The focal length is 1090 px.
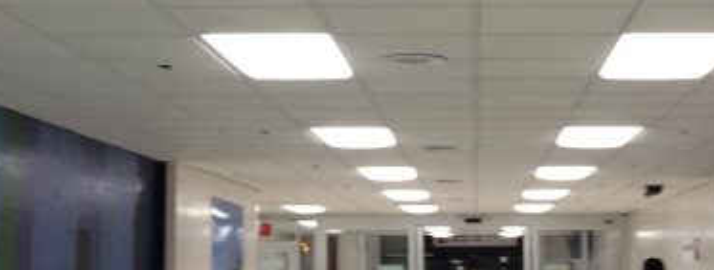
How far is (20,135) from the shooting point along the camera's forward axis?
23.6 ft

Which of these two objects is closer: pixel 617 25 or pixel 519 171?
pixel 617 25

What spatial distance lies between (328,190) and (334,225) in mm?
5730

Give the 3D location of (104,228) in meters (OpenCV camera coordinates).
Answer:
(-1.97, 0.74, 8.82)

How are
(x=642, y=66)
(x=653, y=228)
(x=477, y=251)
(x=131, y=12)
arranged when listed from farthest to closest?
(x=477, y=251), (x=653, y=228), (x=642, y=66), (x=131, y=12)

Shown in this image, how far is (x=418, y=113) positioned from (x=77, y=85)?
214 cm

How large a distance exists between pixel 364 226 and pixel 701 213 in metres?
7.55

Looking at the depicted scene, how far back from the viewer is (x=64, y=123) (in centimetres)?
761

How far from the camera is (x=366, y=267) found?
1990cm

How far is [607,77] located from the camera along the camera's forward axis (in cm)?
570

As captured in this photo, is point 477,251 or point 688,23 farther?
point 477,251

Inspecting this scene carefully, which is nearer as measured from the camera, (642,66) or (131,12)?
(131,12)

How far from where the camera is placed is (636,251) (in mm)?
18117

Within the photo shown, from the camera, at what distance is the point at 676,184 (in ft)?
41.5

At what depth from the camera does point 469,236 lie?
69.8ft

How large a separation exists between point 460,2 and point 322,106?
2690mm

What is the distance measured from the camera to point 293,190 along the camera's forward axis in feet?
44.0

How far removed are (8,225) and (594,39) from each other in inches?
158

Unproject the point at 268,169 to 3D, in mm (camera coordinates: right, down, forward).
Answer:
(-843, 335, 10722)

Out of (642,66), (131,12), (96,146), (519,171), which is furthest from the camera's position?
(519,171)

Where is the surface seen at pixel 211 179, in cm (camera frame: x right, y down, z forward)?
(-146, 45, 1128)

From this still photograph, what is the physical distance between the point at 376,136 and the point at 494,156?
5.70 feet

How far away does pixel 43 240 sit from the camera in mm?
7554
